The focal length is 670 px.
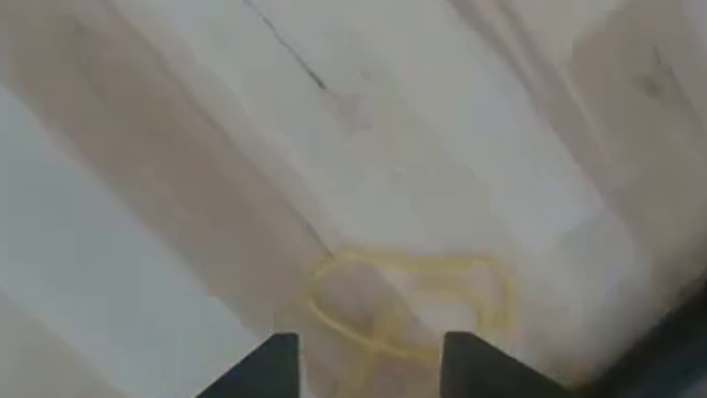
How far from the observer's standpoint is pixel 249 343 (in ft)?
0.724

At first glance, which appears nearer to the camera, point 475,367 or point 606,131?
point 475,367

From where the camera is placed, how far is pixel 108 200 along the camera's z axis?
0.196 meters

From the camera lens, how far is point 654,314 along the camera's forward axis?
0.262 m

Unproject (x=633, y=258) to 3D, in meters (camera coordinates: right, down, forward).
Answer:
(0.102, 0.022, 0.253)

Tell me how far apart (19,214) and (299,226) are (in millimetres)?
84

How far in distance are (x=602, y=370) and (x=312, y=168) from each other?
0.142 m

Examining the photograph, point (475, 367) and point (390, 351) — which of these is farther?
point (390, 351)

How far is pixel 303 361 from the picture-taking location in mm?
228

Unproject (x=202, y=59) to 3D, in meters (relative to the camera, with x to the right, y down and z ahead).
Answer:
(-0.044, -0.040, 0.194)

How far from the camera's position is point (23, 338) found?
19.9 cm

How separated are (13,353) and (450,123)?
0.156m

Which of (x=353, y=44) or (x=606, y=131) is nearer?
(x=353, y=44)

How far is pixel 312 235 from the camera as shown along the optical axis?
0.217 metres

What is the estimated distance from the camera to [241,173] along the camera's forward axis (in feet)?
0.674

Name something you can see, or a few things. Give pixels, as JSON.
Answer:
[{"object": "yellow rubber band", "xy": [403, 311]}]

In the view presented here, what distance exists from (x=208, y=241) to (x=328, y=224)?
0.039 m

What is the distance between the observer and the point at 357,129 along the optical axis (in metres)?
0.212
